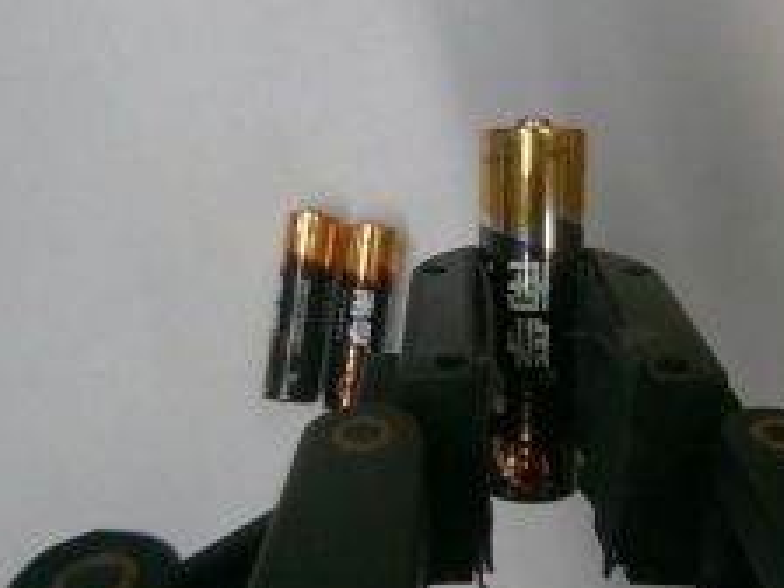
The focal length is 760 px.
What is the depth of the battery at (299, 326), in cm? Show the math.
Actual size ~ 5.0 cm
Opposite edges: (289, 401), (317, 211)
Size in the image = sqrt((317 - 289)**2 + (401 - 211)**2) = 192 px
Distance = focal length * actual size / size in the image = 760 * 5.0 / 192 = 19.8 cm
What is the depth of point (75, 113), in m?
0.210
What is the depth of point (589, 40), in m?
0.218
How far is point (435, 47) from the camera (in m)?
0.216
